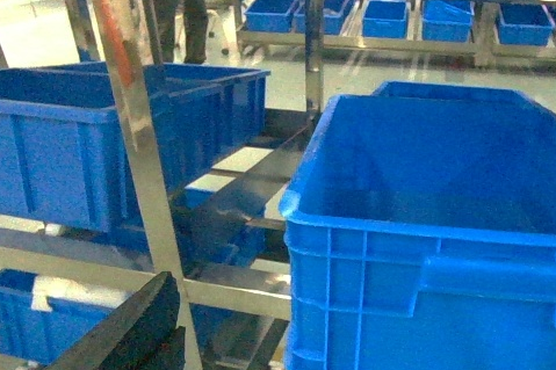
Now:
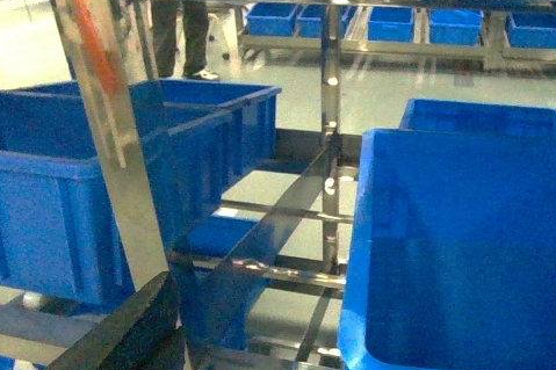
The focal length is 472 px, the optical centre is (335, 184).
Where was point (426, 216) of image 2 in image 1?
[386, 170]
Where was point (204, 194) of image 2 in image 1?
[198, 156]
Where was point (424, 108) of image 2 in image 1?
[398, 89]
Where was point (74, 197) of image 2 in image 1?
[90, 140]
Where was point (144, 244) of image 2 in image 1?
[146, 163]
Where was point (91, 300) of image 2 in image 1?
[102, 229]
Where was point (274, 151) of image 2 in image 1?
[263, 127]
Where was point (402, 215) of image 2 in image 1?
[365, 169]
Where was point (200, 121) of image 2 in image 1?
[194, 90]
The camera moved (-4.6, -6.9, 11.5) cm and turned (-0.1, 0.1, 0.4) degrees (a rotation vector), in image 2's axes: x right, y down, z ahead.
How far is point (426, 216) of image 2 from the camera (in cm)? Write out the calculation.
Same point in image 1: (386, 170)
Lens distortion: small
Without the rotation = (386, 170) rotated by (0.1, -0.1, -0.4) degrees = (385, 169)
Shift in y = 169 − 216 = -47 px
Pixels from centre = 169 − 184 = -15 px
Depth = (focal length × move down − pixels from centre × move ahead) / shift = (472 × (-6.9) − (-15) × 11.5) / (-47) = (-3256.8 − (-172.5)) / (-47) = -3084.3 / (-47) = 65.6 cm
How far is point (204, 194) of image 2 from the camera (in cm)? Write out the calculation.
Same point in image 1: (198, 156)
Lens distortion: small
Without the rotation = (198, 156) rotated by (0.1, -0.1, -0.4) degrees = (197, 156)
Shift in y = 156 − 194 = -38 px
Pixels from centre = 156 − 184 = -28 px
Depth = (focal length × move down − pixels from centre × move ahead) / shift = (472 × (-6.9) − (-28) × 11.5) / (-38) = (-3256.8 − (-322)) / (-38) = -2934.8 / (-38) = 77.2 cm
